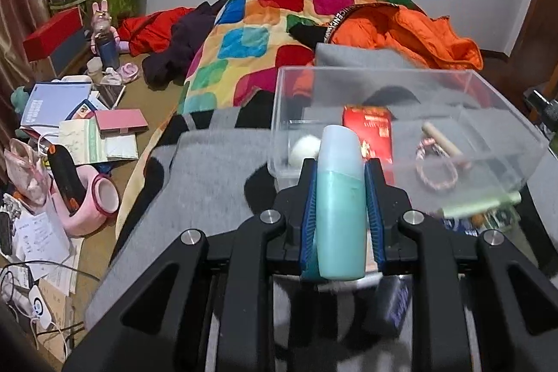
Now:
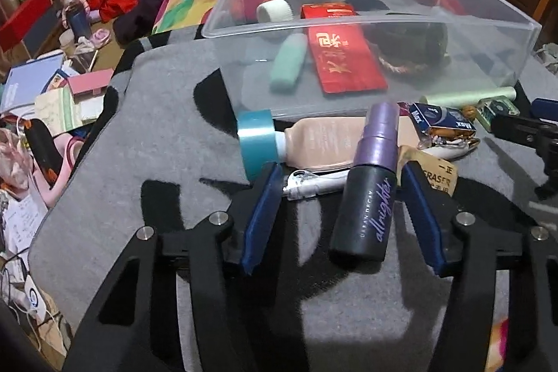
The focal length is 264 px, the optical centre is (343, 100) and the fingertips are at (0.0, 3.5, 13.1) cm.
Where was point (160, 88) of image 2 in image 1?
[208, 175]
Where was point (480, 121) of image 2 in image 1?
[487, 227]
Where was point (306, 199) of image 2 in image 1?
[344, 294]
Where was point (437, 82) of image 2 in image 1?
[455, 189]
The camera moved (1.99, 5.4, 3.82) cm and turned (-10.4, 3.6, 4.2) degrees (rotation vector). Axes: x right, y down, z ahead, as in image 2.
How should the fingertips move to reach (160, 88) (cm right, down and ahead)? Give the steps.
Match in image 1: (208, 175)
Lens distortion: too large to triangulate
Depth by eye ≈ 19.3 cm
Right of the camera ≈ -16.2 cm
Down from the camera ≈ -1.0 cm
Offset = (right, down, depth) - fingertips = (-16.2, -1.0, 19.3) - (0.0, 3.5, 13.1) = (-16.2, -4.5, 6.2) cm
Would closing now pinch that exact spot? no
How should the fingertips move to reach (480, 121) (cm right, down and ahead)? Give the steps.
Match in image 1: (487, 227)
Lens distortion: too large to triangulate
Depth by eye ≈ 19.8 cm
Right of the camera ≈ 11.4 cm
Down from the camera ≈ 1.8 cm
Offset = (right, down, depth) - fingertips = (11.4, 1.8, 19.8) - (0.0, 3.5, 13.1) = (11.4, -1.7, 6.7) cm
Would closing now pinch that exact spot? no
